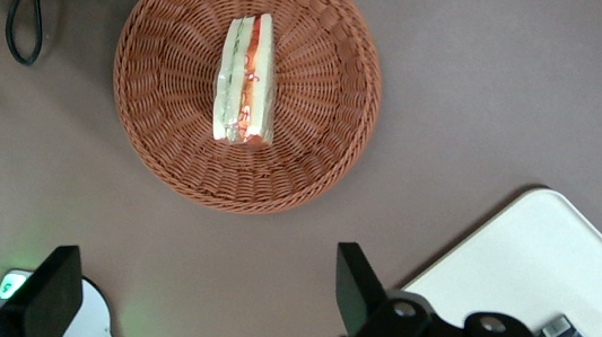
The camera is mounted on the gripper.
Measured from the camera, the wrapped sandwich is 43.4 centimeters away.
